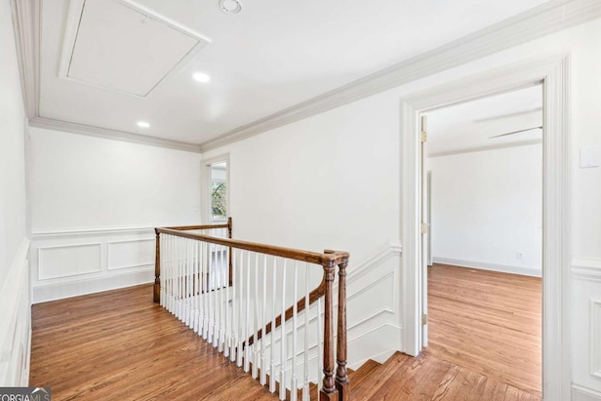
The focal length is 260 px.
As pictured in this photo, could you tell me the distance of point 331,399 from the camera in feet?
4.77

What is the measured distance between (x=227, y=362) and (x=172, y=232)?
5.45ft

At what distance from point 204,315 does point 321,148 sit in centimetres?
212

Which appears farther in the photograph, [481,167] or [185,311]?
[481,167]

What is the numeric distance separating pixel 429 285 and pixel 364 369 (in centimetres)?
262

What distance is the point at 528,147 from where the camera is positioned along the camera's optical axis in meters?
4.75

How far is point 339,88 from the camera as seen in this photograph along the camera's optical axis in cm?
272

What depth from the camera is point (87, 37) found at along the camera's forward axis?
6.18 ft

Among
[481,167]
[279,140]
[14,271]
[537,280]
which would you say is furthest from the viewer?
[481,167]

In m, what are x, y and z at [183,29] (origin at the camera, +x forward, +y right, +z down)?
(1.81, -0.80, -1.17)

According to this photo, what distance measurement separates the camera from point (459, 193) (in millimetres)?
5609

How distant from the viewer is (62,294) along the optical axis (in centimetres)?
370

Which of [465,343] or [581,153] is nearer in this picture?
[581,153]

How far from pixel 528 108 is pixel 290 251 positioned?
11.2 feet

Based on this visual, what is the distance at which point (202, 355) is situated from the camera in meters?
2.25

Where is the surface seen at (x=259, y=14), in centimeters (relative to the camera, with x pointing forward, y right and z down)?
(167, -26, -118)

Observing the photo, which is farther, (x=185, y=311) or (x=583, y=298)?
(x=185, y=311)

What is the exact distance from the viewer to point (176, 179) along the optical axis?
16.0 feet

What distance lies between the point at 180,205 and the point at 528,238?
636 centimetres

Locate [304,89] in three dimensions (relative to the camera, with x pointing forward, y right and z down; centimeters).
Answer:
(276, 5, -116)

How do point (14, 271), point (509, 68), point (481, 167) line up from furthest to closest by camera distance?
point (481, 167)
point (509, 68)
point (14, 271)

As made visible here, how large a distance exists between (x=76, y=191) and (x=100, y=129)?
1.00 m

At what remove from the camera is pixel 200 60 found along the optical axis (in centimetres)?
220
